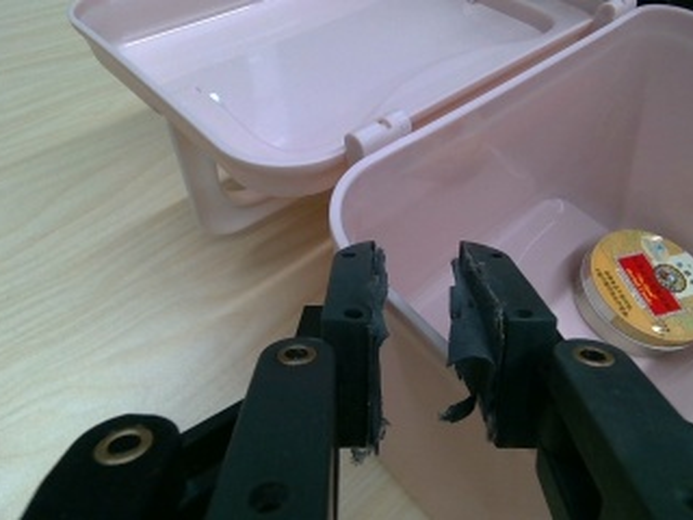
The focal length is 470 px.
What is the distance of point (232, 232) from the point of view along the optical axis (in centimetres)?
26.9

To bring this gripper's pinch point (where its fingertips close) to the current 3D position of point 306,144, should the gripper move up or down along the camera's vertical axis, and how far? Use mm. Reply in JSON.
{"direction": "up", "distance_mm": 52}

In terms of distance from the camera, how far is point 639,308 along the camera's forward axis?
0.230m

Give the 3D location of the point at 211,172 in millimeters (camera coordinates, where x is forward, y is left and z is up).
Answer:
(215, 60, 39)

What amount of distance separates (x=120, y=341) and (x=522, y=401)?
20.9 centimetres

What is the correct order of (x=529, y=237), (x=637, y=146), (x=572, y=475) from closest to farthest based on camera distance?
(x=572, y=475) < (x=637, y=146) < (x=529, y=237)

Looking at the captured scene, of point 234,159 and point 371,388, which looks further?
point 234,159

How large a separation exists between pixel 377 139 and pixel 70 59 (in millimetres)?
316

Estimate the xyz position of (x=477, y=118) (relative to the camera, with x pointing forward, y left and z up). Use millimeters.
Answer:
(161, -46, 49)

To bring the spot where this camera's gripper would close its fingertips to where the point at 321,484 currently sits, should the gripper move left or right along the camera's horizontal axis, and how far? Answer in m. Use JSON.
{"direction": "left", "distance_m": 0.020}

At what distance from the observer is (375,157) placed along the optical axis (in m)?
0.130

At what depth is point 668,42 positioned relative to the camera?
0.688 ft

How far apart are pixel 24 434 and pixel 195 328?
0.080 metres

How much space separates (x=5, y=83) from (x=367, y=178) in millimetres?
323

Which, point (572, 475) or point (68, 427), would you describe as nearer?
point (572, 475)

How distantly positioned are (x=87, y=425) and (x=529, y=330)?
8.07 inches

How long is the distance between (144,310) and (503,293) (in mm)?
207

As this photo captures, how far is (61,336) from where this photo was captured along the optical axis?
232mm

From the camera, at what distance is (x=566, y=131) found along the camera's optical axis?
228mm

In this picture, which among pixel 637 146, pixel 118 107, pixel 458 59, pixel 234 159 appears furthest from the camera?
pixel 118 107

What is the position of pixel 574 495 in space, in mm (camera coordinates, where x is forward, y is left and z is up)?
(63, -32, -33)

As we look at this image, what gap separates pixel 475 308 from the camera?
9.0 cm

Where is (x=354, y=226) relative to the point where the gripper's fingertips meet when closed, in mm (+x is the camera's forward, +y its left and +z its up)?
(24, 15, 17)

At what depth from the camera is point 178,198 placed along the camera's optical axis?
0.933ft

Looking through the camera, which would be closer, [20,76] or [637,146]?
[637,146]

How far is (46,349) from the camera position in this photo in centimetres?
22.8

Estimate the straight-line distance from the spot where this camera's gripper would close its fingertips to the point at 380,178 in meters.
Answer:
0.041
